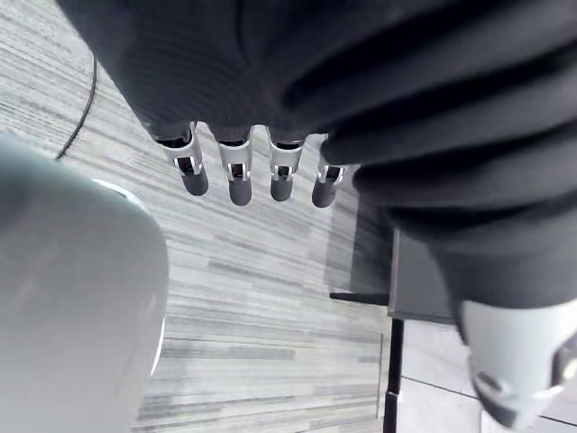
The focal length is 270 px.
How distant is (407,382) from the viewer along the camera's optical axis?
3.593 ft

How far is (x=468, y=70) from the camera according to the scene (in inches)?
2.14

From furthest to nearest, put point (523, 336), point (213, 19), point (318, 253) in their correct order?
point (318, 253) > point (523, 336) > point (213, 19)

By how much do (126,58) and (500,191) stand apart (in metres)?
0.10

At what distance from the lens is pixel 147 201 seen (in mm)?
584

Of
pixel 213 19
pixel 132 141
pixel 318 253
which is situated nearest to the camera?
pixel 213 19

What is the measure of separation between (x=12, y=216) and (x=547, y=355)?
0.18 metres

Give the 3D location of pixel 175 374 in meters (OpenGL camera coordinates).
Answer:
(-0.263, -0.325, -0.595)

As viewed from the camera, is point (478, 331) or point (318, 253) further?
point (318, 253)

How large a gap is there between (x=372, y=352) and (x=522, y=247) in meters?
1.06

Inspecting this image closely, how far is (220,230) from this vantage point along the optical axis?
2.226 ft

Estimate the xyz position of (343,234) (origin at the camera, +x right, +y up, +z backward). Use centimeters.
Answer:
(16.6, -3.1, -94.7)

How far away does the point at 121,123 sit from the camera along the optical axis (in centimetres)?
56.4

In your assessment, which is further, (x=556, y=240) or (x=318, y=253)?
(x=318, y=253)

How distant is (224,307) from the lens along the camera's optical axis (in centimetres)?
67.0

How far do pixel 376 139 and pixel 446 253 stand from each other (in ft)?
0.13

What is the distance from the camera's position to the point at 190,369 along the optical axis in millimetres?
615

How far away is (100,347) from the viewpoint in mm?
99

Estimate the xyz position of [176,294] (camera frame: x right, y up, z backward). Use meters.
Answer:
(-0.265, -0.153, -0.604)

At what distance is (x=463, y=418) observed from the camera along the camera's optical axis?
36.44 inches

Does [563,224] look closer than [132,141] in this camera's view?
Yes

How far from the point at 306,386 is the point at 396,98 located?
35.62 inches
